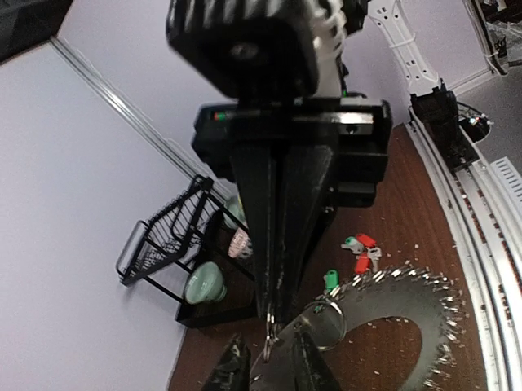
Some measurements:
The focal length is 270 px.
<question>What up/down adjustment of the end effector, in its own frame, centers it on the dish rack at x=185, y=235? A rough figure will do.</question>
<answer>Down 150 mm.</answer>
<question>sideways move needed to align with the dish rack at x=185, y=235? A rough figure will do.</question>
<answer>Left 147 mm.</answer>
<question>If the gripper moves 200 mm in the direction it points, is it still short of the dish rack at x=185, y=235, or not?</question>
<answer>Yes.</answer>
